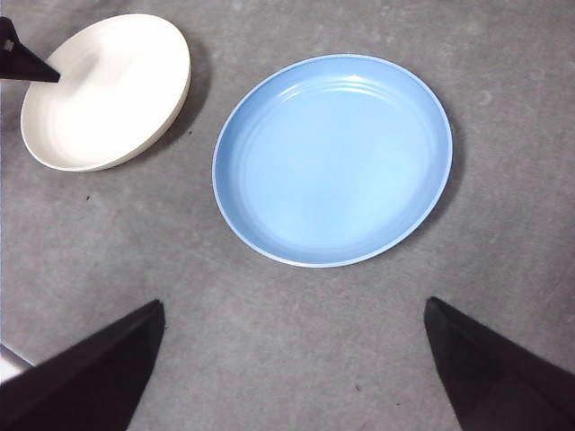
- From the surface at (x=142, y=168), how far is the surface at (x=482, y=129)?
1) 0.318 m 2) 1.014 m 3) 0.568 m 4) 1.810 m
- 1) 0.318 m
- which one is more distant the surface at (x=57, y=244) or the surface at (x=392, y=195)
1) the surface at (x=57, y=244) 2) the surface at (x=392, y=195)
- 1) the surface at (x=57, y=244)
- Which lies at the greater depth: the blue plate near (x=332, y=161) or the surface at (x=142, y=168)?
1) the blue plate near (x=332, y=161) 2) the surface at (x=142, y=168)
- 2) the surface at (x=142, y=168)
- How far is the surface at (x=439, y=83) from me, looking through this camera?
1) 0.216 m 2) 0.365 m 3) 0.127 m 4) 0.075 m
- 2) 0.365 m
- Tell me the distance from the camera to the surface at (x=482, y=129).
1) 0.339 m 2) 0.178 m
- 1) 0.339 m
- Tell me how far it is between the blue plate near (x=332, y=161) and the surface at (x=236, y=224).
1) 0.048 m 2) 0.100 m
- 2) 0.100 m
